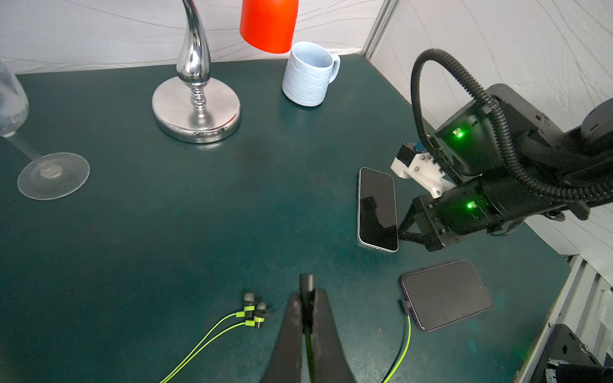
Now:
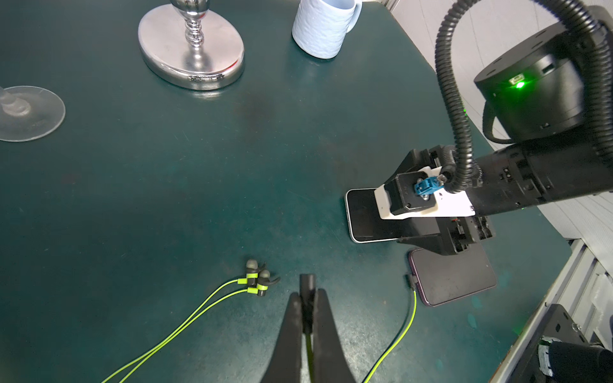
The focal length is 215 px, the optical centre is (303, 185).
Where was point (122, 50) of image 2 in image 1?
[138, 116]
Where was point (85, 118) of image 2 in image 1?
[105, 175]
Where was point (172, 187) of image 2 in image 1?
[177, 230]
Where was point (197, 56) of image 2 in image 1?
[201, 116]
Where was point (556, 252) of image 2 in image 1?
[554, 270]
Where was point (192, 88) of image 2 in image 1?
[197, 142]
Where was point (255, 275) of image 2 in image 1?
[252, 307]
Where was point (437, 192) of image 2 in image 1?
moved
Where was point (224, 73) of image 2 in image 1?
[224, 127]
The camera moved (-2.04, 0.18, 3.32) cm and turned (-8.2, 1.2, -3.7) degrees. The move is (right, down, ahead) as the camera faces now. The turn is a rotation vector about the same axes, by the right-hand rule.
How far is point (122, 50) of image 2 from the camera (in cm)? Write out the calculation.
Match in image 1: (138, 116)
Lens distortion: small, but non-square pixels can throw off triangulation
Estimated depth ≈ 30.0 cm
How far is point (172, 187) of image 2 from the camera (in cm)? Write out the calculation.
Match in image 1: (177, 230)
Lens distortion: small
Corrected for the turn = (177, 230) rotated by (8.2, -1.2, 3.7) degrees = (171, 191)
Shift in y = 191 - 187 = 4 px, too small to triangulate
Estimated depth ≈ 25.3 cm
